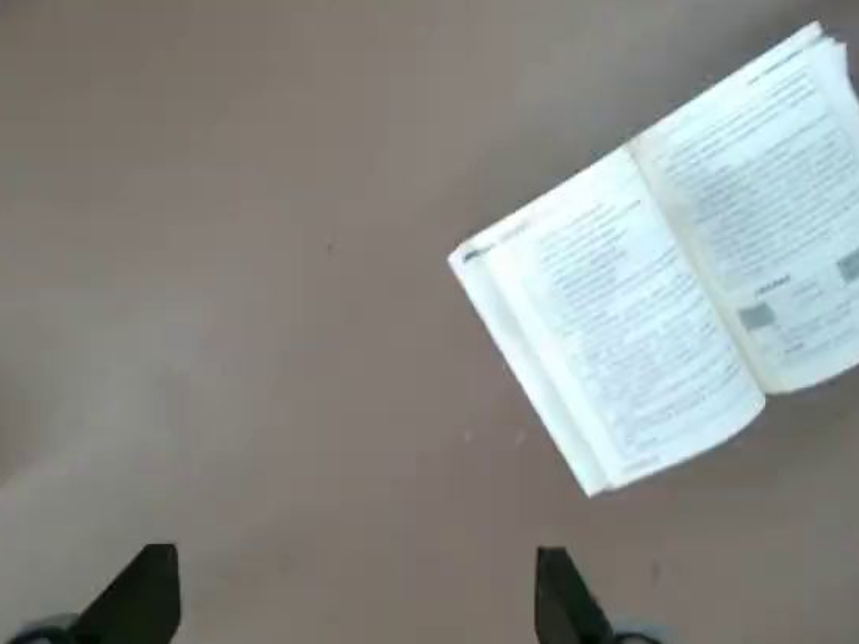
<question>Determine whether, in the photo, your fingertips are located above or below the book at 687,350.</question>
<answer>Below</answer>
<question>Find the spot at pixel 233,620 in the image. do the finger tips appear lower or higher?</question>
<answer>Higher</answer>
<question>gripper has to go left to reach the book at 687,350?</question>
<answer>No</answer>
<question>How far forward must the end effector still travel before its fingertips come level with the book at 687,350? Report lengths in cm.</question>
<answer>31.9</answer>
